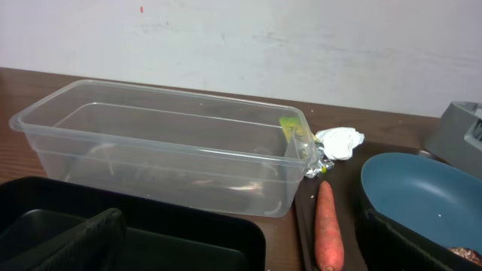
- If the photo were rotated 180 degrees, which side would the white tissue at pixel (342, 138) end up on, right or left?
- left
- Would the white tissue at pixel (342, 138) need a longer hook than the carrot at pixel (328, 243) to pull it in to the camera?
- yes
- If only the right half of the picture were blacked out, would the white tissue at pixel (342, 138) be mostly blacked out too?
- yes
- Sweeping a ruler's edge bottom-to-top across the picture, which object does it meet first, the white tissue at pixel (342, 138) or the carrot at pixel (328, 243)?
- the carrot
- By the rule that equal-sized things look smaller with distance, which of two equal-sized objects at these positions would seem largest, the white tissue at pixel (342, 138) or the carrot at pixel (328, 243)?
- the carrot
